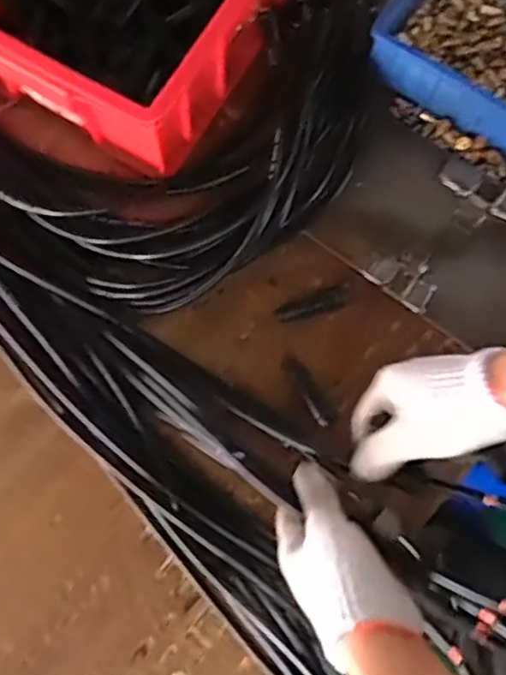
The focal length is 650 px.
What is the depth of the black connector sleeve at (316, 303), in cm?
67.1
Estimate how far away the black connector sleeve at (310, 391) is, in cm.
63.9
